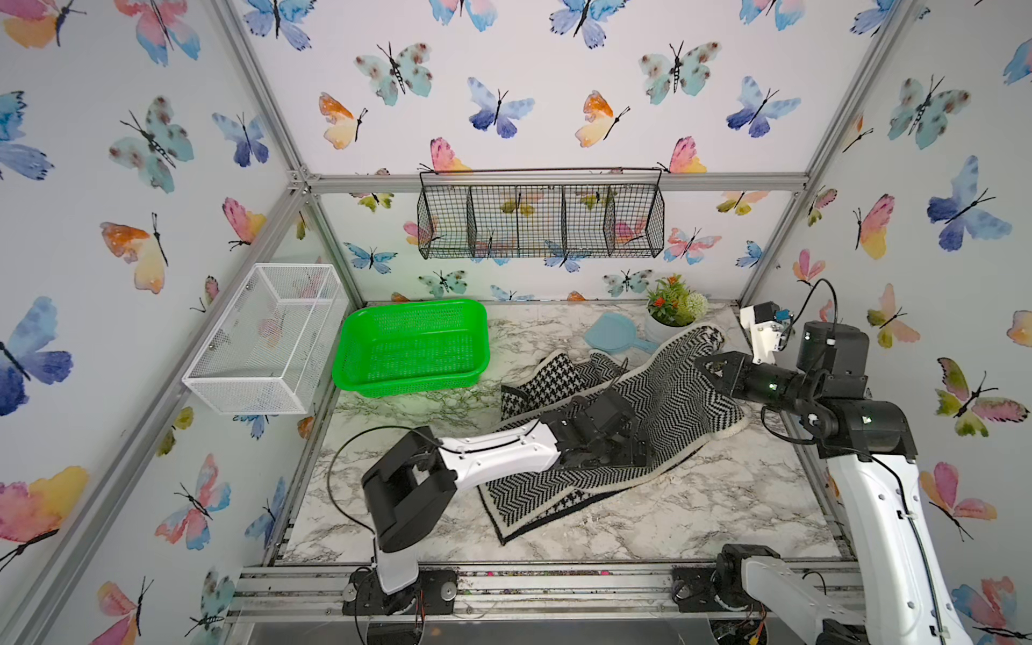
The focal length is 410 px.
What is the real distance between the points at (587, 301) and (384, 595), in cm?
92.4
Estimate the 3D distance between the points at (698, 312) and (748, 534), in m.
0.499
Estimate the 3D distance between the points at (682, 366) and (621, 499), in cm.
31.3
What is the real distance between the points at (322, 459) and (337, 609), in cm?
31.3
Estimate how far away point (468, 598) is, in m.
0.753
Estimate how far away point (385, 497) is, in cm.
48.7
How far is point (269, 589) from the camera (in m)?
0.762
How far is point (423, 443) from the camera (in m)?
0.479
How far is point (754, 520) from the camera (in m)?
0.841
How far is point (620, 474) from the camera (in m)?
0.884
